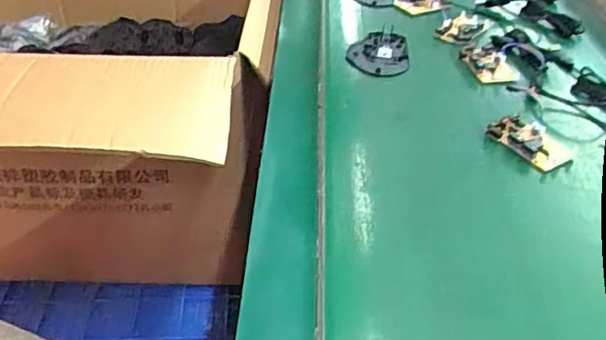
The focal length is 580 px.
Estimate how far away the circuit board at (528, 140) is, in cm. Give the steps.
Edges: (497, 120), (564, 164)
Physical size ≈ 8.0 cm
Size in pixels = √((564 - 497)² + (164 - 120)²) = 80 px
Depth = focal length × physical size / size in pixels = 580 × 8.0 / 80 = 58.0 cm
